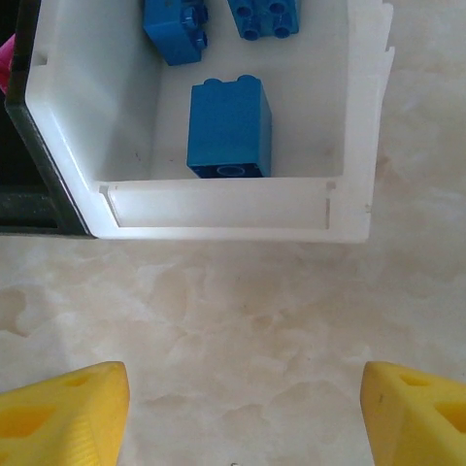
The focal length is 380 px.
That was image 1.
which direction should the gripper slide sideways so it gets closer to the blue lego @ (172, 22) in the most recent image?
left
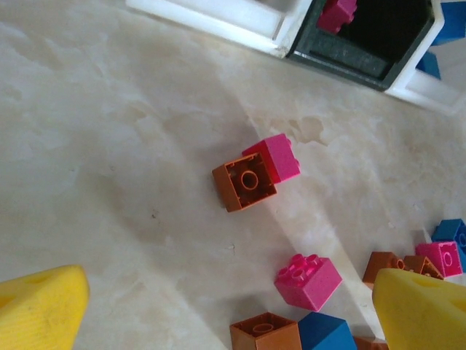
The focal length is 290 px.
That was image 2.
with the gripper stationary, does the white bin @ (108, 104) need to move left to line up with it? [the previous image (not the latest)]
no
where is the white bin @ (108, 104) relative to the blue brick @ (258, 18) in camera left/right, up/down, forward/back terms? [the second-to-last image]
left: 6.7 cm; down: 5.2 cm; back: 2.4 cm
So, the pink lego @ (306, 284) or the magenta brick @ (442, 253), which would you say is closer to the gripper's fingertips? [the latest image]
the pink lego
